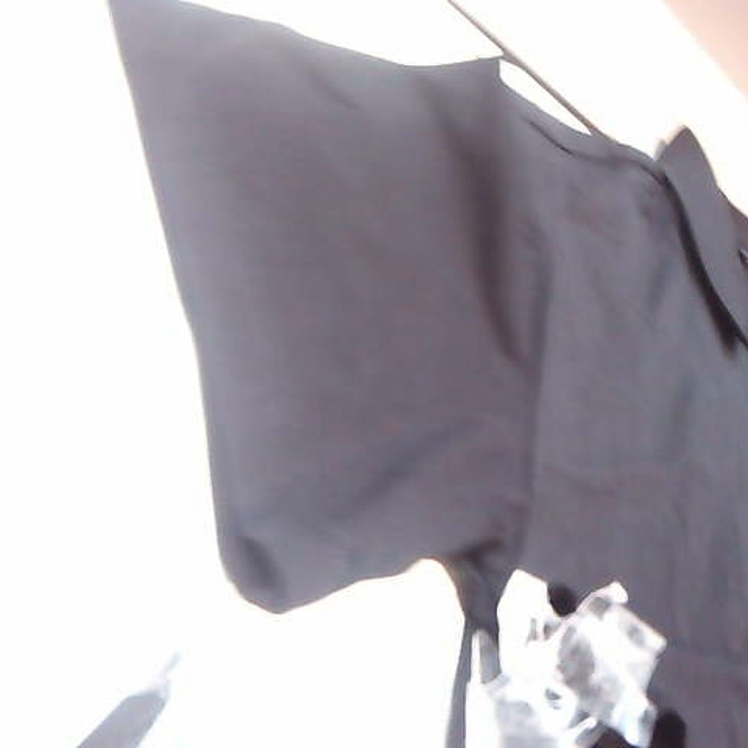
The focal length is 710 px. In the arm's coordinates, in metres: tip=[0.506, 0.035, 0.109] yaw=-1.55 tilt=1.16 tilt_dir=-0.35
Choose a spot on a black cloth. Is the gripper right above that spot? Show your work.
Black cloth: pixel (501, 342)
Going straight down, the gripper lands at: (145, 691)
Error right in the picture ≈ 0.097 m
Error up in the picture ≈ 0.117 m
Picture right, in the arm's axes = (cos(yaw), sin(yaw)) = (cos(-1.55), sin(-1.55)) = (0.021, -1.000)
Picture up, in the arm's axes = (-sin(yaw), cos(yaw)) = (1.000, 0.021)
Move = error right × picture right + error up × picture up = 0.097 × (0.021, -1.000) + 0.117 × (1.000, 0.021) = (0.119, -0.095) m
Goal = tip + move = (0.506, 0.035) + (0.119, -0.095) = (0.625, -0.060) m
Distance to move = √(0.119² + (-0.095)²) = 0.152 m
Lined up (within 0.02 m)? 0.152 ≥ 0.02, so no
